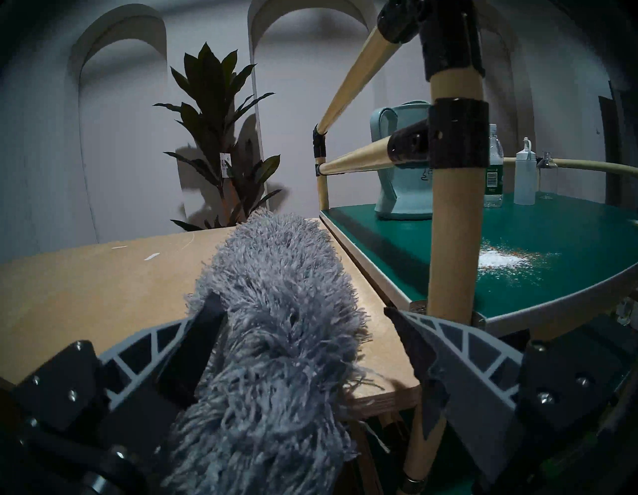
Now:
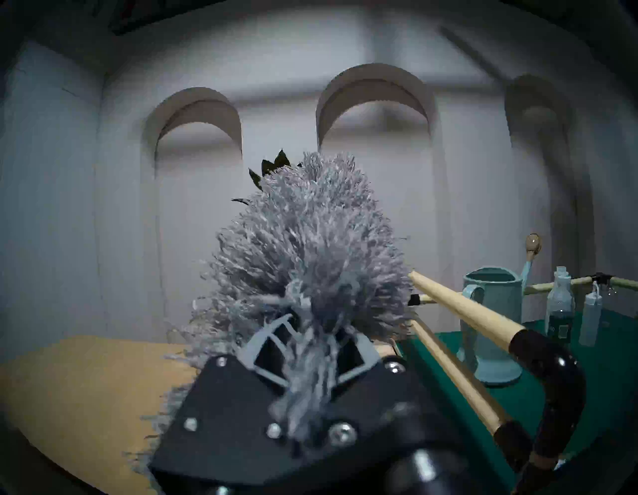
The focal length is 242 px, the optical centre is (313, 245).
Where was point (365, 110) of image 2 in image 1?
[303, 16]
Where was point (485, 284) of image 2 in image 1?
[397, 108]
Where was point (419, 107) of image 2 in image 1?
[359, 15]
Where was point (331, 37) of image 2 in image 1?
out of view
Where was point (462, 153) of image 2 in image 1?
[402, 61]
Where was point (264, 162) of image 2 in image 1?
[187, 56]
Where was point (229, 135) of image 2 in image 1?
[154, 47]
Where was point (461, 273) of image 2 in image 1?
hidden
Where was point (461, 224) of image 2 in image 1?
hidden
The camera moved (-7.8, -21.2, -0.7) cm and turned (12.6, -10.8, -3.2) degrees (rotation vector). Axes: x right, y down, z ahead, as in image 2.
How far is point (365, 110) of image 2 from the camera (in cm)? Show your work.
In image 1: (303, 16)
Lens distortion: too large to triangulate
Depth by eye ≈ 165.0 cm
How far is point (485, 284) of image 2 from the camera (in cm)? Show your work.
In image 1: (397, 108)
Lens distortion: too large to triangulate
Depth by eye ≈ 41.8 cm
